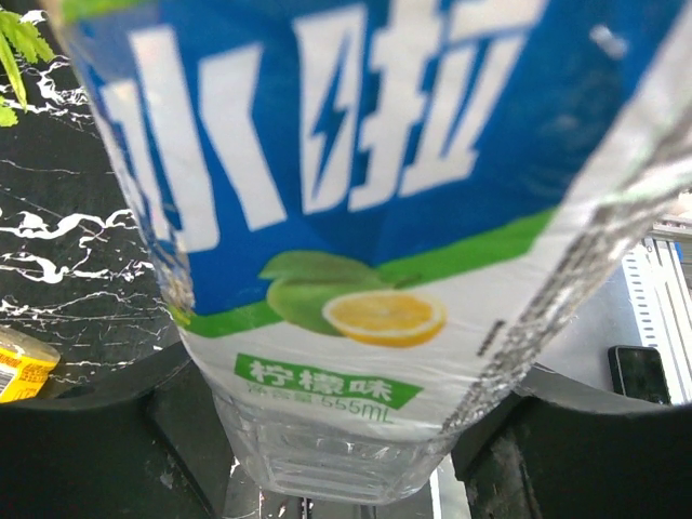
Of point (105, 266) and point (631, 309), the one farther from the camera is point (631, 309).
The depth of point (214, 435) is 105 millimeters.
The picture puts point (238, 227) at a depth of 53 millimeters.
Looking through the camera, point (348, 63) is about 42 millimeters away.
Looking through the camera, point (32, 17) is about 398 millimeters away.
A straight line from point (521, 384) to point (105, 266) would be 381 millimeters long.
